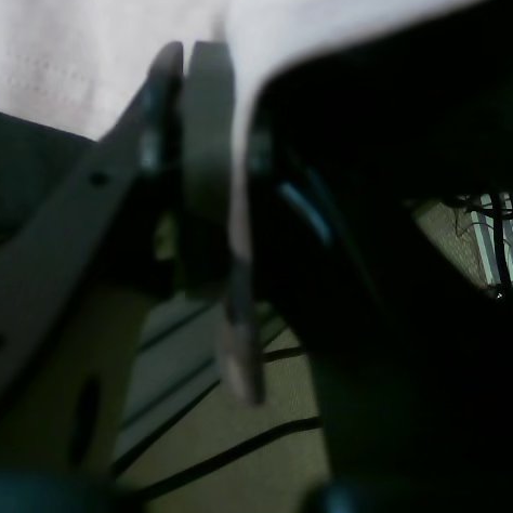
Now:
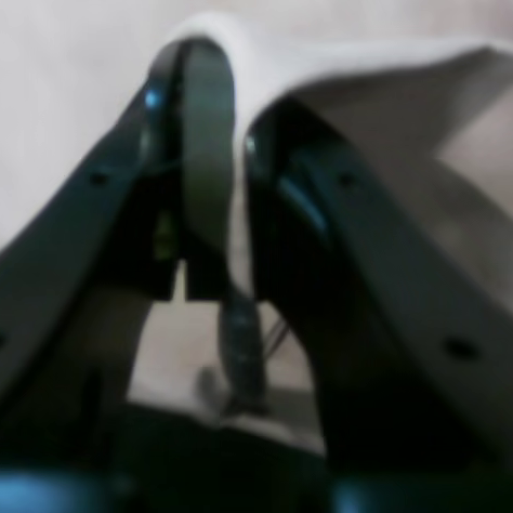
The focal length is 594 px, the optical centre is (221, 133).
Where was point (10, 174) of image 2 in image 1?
out of view
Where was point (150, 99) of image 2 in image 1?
on the gripper
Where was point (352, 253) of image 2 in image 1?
on the gripper
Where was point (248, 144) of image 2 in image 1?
moved
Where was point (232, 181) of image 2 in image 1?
moved
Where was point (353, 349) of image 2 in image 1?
on the gripper
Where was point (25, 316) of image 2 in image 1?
on the gripper
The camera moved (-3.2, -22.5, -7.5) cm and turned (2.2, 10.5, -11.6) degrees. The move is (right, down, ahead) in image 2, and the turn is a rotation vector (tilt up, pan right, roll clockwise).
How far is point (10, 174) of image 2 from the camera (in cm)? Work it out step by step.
In image 1: out of view, so can't triangulate
Depth ≈ 24.4 cm
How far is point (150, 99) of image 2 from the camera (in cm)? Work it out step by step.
In image 1: it moves with the camera, so can't triangulate
Depth ≈ 9.9 cm
